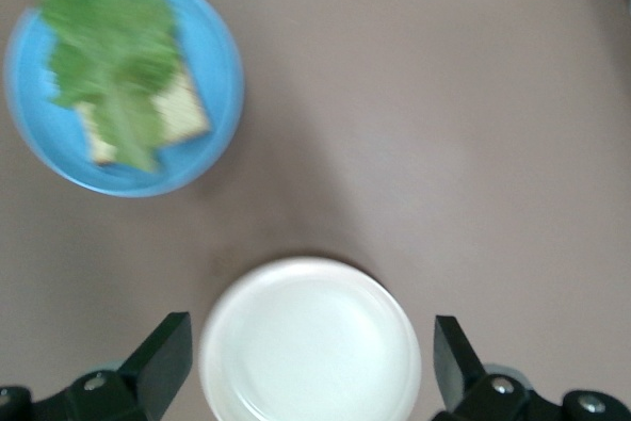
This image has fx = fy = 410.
**Were the lettuce leaf moved across to the gripper's other side, would it appear right of the gripper in the image? Answer in JSON.**
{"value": "yes"}

**To back off from the lettuce leaf, should the gripper head left or right in the camera's view? Answer in JSON.**
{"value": "right"}

**Which direction, right or left, would you tug the blue plate at pixel (50,128) to get it nearer the middle of the image? Answer in JSON.**
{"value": "right"}

**Splitting the image down the middle and listing items per half, on which half's list, right or left, does the blue plate at pixel (50,128) not appear? Answer in JSON.**
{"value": "right"}

